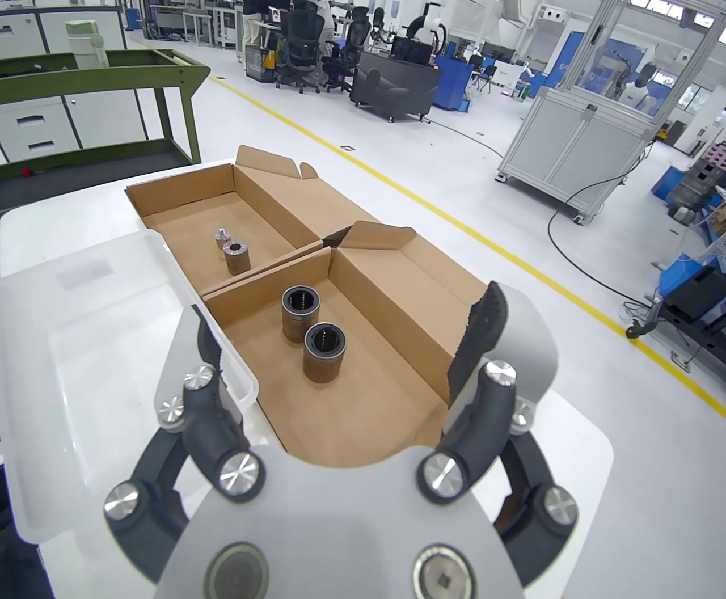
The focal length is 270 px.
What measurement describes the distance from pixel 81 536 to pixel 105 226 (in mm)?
503

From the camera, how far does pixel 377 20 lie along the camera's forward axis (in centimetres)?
340.5

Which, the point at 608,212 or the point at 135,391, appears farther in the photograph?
the point at 608,212

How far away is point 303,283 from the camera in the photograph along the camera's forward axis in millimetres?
465

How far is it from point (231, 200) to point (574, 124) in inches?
112.50

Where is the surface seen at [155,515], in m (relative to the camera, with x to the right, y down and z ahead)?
(-0.048, 0.054, 0.060)

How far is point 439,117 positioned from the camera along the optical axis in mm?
4425

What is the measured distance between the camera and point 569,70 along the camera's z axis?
2.059 meters

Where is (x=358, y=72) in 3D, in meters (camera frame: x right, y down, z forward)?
(0.049, -2.984, 3.643)

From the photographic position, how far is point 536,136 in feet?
7.694

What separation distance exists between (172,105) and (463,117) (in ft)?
15.202

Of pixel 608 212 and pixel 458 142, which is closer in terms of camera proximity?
pixel 608 212

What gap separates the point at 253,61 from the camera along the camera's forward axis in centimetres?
377.8

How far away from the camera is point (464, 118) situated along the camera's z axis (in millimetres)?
4812

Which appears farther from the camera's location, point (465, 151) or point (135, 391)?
point (465, 151)

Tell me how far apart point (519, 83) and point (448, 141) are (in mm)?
5236

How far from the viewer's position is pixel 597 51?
75.87 inches

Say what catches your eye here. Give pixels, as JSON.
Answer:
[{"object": "dark tubes", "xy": [323, 352]}]
